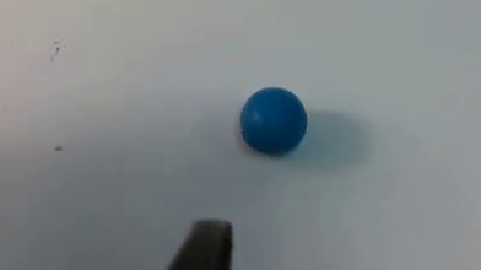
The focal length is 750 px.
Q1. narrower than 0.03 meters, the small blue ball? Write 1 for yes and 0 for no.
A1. 0

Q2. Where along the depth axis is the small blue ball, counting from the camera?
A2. The depth is 0.437 meters.

